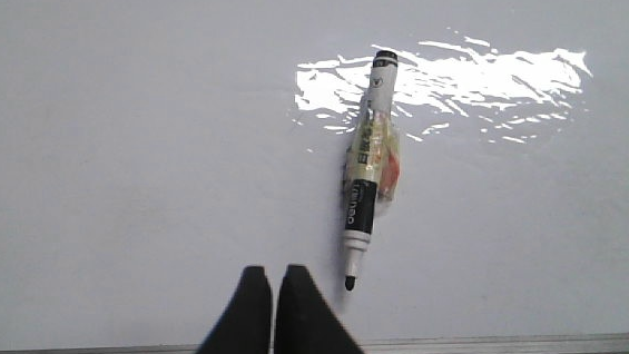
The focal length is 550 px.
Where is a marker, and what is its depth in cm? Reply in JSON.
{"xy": [371, 166], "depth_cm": 29.6}
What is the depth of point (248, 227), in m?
0.308
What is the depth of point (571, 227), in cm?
31.0
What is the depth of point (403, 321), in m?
0.291
